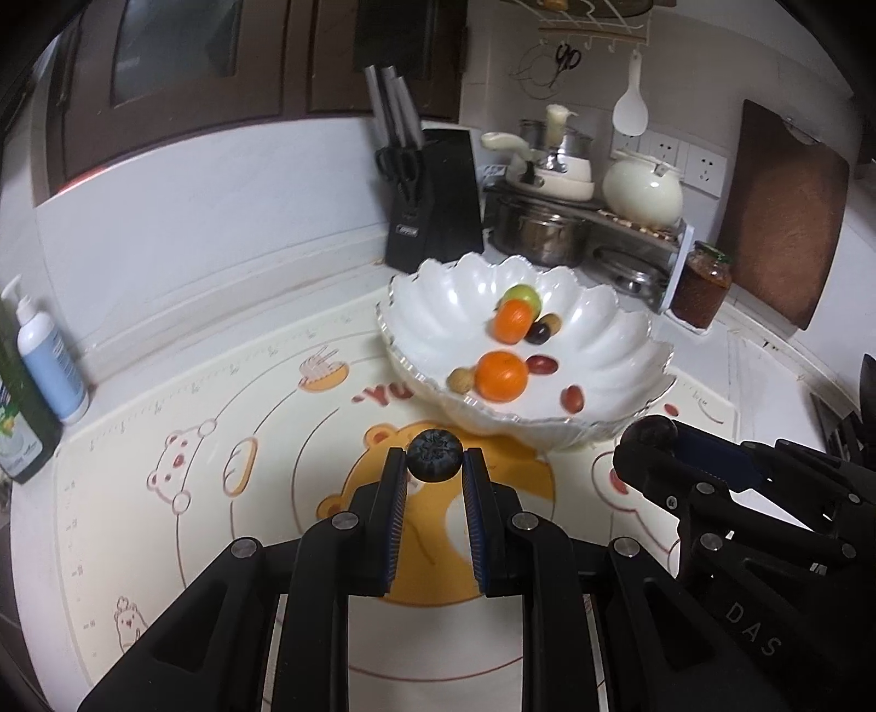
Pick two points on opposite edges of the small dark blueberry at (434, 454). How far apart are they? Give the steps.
True span ≈ 2.1 cm
Opposite edges: (434, 428), (434, 483)
Apparent span = 483 - 428 = 55 px
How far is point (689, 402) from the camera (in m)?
0.319
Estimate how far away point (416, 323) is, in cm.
34.4
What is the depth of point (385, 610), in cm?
16.1
